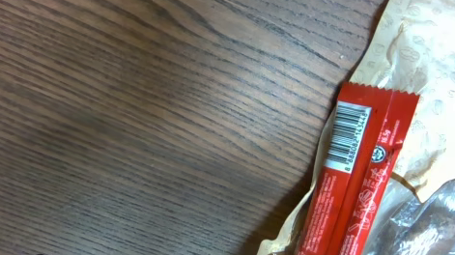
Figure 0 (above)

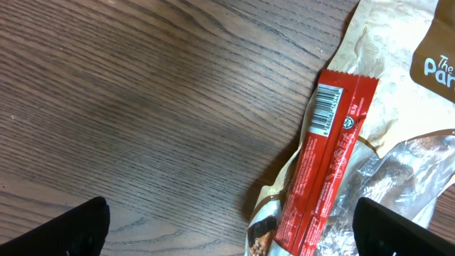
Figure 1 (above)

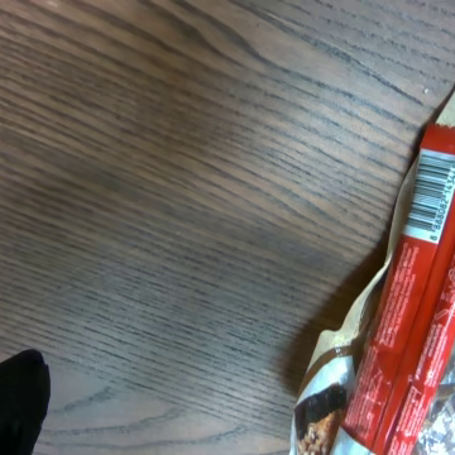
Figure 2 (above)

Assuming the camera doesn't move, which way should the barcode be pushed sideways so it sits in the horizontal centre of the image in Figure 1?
left
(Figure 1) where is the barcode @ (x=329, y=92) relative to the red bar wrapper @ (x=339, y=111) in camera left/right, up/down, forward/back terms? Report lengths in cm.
left: 0.5 / up: 1.2 / forward: 0.4
